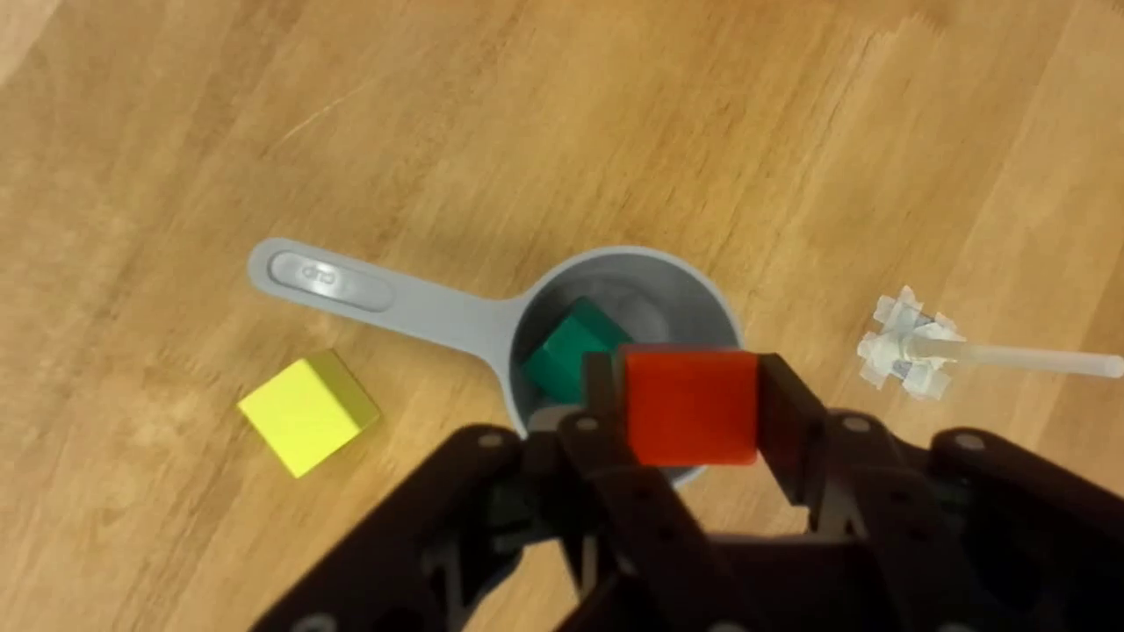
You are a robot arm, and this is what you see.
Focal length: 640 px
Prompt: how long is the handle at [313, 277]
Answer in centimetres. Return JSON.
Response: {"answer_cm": 8.7}

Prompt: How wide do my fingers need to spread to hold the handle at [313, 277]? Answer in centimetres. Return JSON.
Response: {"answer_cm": 1.8}

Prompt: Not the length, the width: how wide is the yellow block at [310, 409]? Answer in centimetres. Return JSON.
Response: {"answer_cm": 3.8}

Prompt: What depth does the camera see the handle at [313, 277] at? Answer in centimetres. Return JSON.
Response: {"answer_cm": 20.6}

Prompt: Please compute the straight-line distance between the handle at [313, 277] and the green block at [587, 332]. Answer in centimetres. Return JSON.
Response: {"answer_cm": 9.5}

